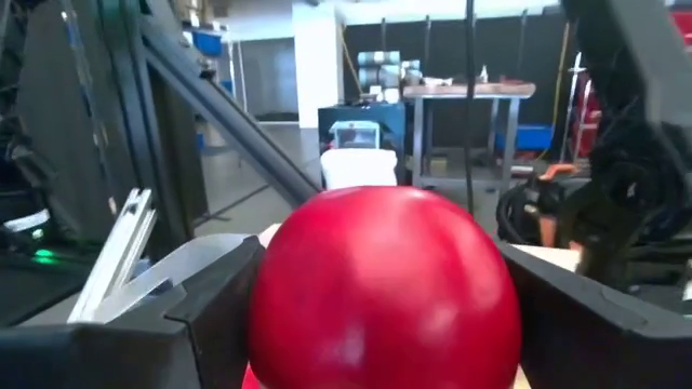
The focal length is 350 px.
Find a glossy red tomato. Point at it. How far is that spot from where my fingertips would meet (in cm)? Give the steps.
Where the fingertips would meet: pixel (382, 257), depth: about 10.9 cm
Glossy red tomato: pixel (385, 307), depth: about 7.2 cm
Ahead = object depth - fingertip depth = 7.2 - 10.9 = -3.7 cm
Right of the fingertips: about -0.3 cm
Down from the fingertips: about 0.4 cm
Straight-line distance = sqrt(ahead^2 + right^2 + down^2) = sqrt((-3.7)^2 + (-0.3)^2 + 0.4^2) = 3.7 cm
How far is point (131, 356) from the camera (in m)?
0.050
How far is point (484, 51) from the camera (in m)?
3.452
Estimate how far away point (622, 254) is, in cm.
21.1
